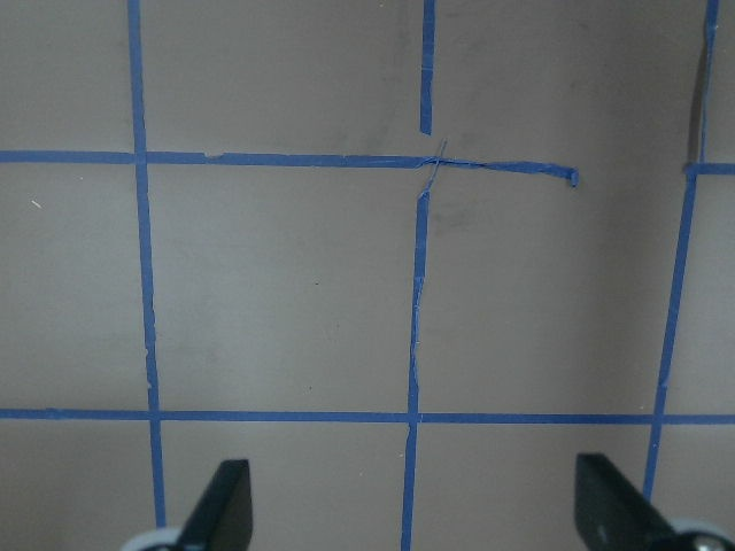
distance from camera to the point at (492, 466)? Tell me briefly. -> About 52.0 cm.
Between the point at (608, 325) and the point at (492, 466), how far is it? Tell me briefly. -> It's about 17.5 cm.
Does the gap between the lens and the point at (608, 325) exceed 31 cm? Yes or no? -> yes
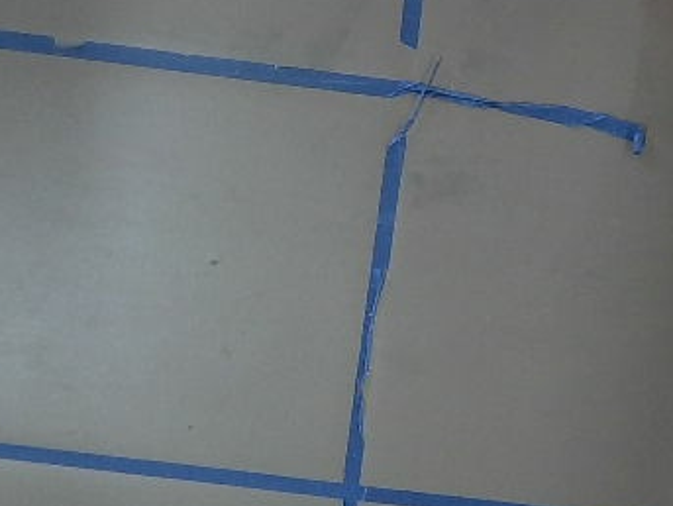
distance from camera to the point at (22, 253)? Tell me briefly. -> About 52.5 cm.
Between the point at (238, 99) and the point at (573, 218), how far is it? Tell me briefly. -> It's about 19.6 cm.
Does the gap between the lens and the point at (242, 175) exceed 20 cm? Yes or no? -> yes
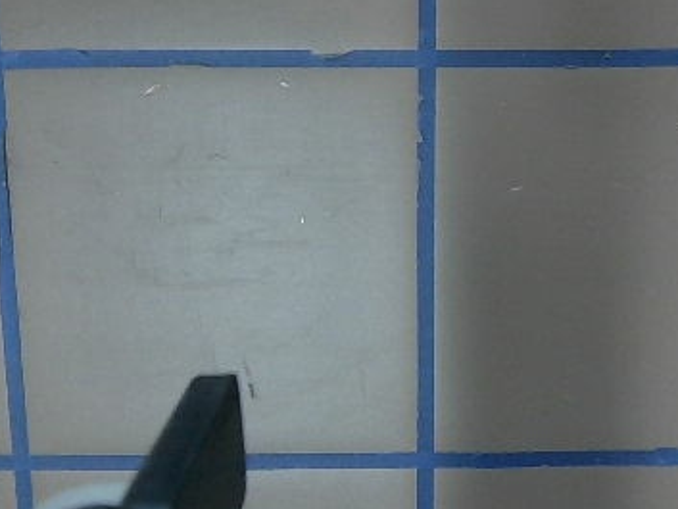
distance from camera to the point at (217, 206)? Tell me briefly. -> About 52.6 cm.
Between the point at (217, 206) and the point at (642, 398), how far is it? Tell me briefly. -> It's about 27.4 cm.
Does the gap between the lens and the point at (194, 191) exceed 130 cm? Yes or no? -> no
